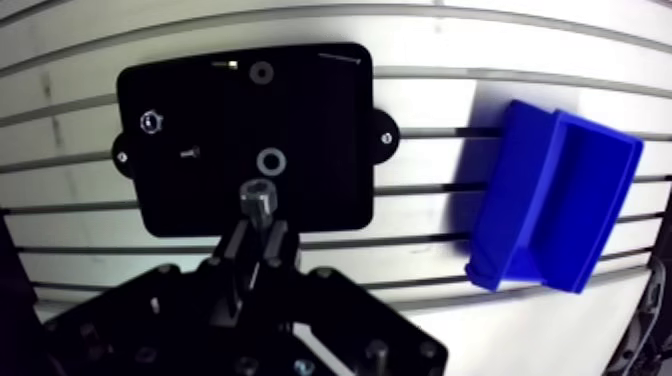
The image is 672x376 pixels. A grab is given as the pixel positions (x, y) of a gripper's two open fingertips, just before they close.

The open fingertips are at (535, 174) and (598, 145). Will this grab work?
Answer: No

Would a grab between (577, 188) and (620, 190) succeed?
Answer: Yes

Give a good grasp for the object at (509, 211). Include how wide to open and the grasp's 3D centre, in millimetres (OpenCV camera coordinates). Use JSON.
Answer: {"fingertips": [[561, 132], [569, 96]], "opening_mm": 30, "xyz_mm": [181, -65, 251]}

